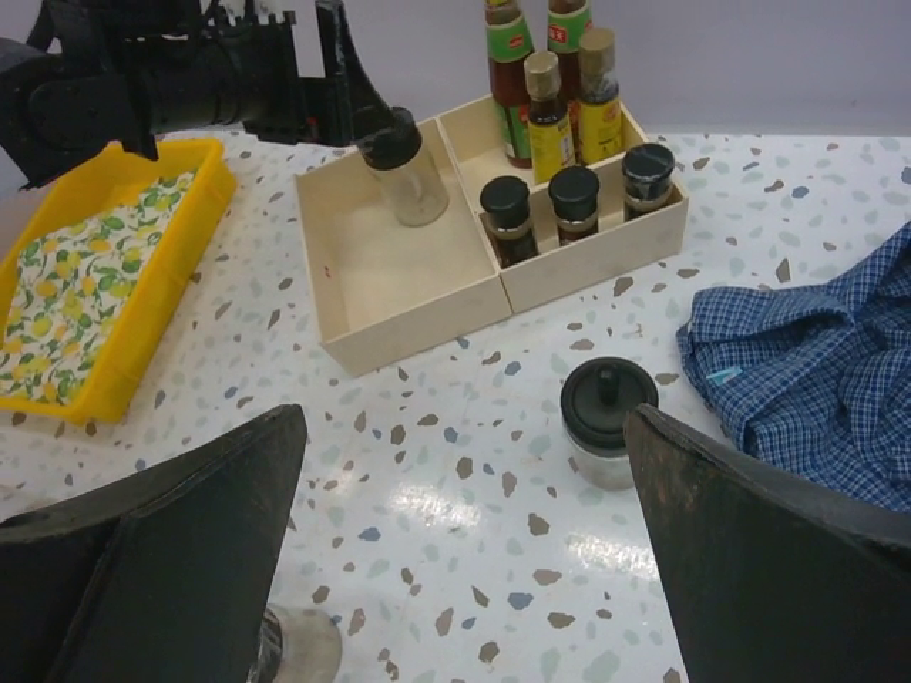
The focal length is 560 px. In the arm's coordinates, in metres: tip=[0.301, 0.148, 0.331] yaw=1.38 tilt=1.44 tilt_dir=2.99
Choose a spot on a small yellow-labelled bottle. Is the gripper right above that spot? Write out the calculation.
Small yellow-labelled bottle: at (548, 114)
Going straight down, the gripper lands at: (579, 593)
Error right in the image ≈ 0.024 m (measured in the arm's xy plane; from this camera angle, the point appears left of the landing spot)
Error up in the image ≈ 0.369 m
Image right, in the arm's axes = (cos(yaw), sin(yaw)) = (cos(1.38), sin(1.38)) = (0.190, 0.982)
Image up, in the arm's axes = (-sin(yaw), cos(yaw)) = (-0.982, 0.190)
Move = error right × image right + error up × image up = 0.024 × (0.190, 0.982) + 0.369 × (-0.982, 0.190) = (-0.358, 0.094) m
Target = tip + move = (0.301, 0.148) + (-0.358, 0.094) = (-0.057, 0.242) m
Length of the move = √((-0.358)² + 0.094²) = 0.370 m
Lined up (within 0.02 m)? 0.370 ≥ 0.02, so no
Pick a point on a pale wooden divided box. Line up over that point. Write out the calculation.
Pale wooden divided box: at (396, 290)
Going straight down, the gripper lands at: (579, 593)
Error right in the image ≈ -0.157 m
Error up in the image ≈ 0.294 m
Image right, in the arm's axes = (cos(yaw), sin(yaw)) = (cos(1.38), sin(1.38)) = (0.190, 0.982)
Image up, in the arm's axes = (-sin(yaw), cos(yaw)) = (-0.982, 0.190)
Move = error right × image right + error up × image up = -0.157 × (0.190, 0.982) + 0.294 × (-0.982, 0.190) = (-0.319, -0.098) m
Target = tip + move = (0.301, 0.148) + (-0.319, -0.098) = (-0.018, 0.050) m
Length of the move = √((-0.319)² + (-0.098)²) = 0.334 m
Lined up before moving (within 0.02 m)? 0.334 ≥ 0.02, so no
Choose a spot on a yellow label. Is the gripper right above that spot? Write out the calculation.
Yellow label: at (599, 120)
Going straight down, the gripper lands at: (579, 593)
Error right in the image ≈ 0.068 m
Error up in the image ≈ 0.377 m
Image right, in the arm's axes = (cos(yaw), sin(yaw)) = (cos(1.38), sin(1.38)) = (0.190, 0.982)
Image up, in the arm's axes = (-sin(yaw), cos(yaw)) = (-0.982, 0.190)
Move = error right × image right + error up × image up = 0.068 × (0.190, 0.982) + 0.377 × (-0.982, 0.190) = (-0.357, 0.138) m
Target = tip + move = (0.301, 0.148) + (-0.357, 0.138) = (-0.056, 0.286) m
Length of the move = √((-0.357)² + 0.138²) = 0.383 m
Lined up (within 0.02 m)? 0.383 ≥ 0.02, so no
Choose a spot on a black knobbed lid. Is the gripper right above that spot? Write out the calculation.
Black knobbed lid: at (605, 387)
Going straight down, the gripper lands at: (579, 593)
Error right in the image ≈ 0.038 m
Error up in the image ≈ 0.095 m
Image right, in the arm's axes = (cos(yaw), sin(yaw)) = (cos(1.38), sin(1.38)) = (0.190, 0.982)
Image up, in the arm's axes = (-sin(yaw), cos(yaw)) = (-0.982, 0.190)
Move = error right × image right + error up × image up = 0.038 × (0.190, 0.982) + 0.095 × (-0.982, 0.190) = (-0.086, 0.055) m
Target = tip + move = (0.301, 0.148) + (-0.086, 0.055) = (0.215, 0.203) m
Length of the move = √((-0.086)² + 0.055²) = 0.102 m
Lined up (within 0.02 m)? 0.102 ≥ 0.02, so no
